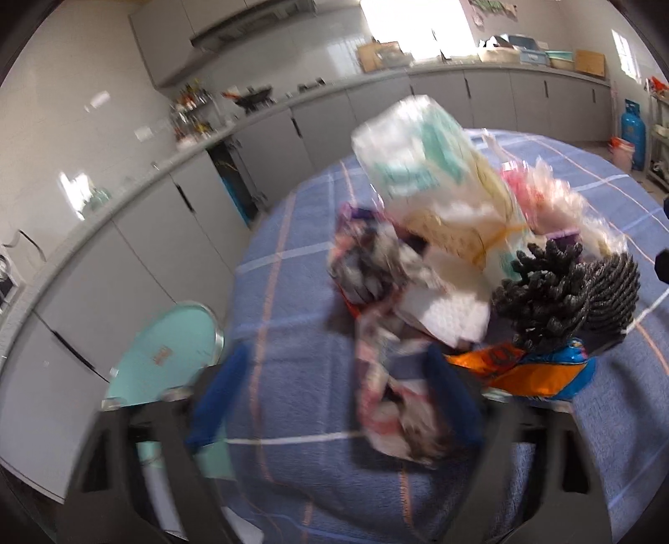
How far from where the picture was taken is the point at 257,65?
1.569 metres

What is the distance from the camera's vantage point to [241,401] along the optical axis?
5.98 inches

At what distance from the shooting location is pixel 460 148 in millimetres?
114

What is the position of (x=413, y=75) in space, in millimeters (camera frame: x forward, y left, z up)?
(1260, -511, 1298)

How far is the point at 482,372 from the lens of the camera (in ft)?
0.337

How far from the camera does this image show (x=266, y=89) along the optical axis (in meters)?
1.496

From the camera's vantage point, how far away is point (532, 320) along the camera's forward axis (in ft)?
0.249

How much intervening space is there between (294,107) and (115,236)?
4.423ft

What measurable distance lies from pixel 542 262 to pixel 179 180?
1.212m

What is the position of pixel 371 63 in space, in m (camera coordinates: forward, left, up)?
(1.541, -0.289, 1.692)

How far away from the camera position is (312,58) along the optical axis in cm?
156.8

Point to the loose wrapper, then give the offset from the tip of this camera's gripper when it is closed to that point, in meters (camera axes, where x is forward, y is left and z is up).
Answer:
[389,402], offset (-0.034, -0.023, -0.018)

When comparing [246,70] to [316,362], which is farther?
[246,70]

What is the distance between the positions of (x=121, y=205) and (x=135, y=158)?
1028mm

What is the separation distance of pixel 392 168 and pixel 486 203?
2.10 inches

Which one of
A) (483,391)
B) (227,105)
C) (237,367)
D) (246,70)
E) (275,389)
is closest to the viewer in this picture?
(483,391)

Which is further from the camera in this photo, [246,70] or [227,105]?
[227,105]

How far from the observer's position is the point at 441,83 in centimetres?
127.8
